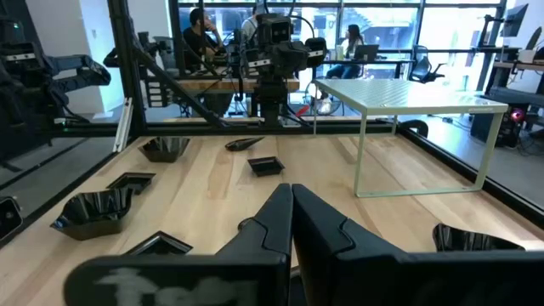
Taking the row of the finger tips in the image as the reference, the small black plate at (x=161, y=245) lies below it.
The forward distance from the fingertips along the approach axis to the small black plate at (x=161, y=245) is 18.8 cm.
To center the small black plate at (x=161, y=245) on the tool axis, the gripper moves 14.9 cm left and 17.7 cm down.
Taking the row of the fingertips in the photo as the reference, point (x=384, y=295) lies below it.
